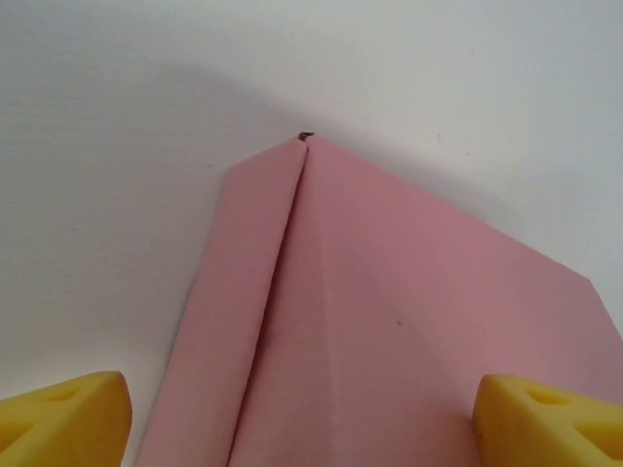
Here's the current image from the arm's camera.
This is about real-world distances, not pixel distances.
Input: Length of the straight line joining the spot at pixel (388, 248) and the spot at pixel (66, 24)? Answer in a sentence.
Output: The distance from the spot at pixel (388, 248) to the spot at pixel (66, 24) is 107 millimeters.
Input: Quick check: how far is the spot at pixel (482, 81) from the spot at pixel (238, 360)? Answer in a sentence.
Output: The vector from the spot at pixel (482, 81) to the spot at pixel (238, 360) has a length of 201 millimeters.
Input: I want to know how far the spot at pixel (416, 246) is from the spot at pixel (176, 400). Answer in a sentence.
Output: The vector from the spot at pixel (416, 246) to the spot at pixel (176, 400) has a length of 78 millimeters.
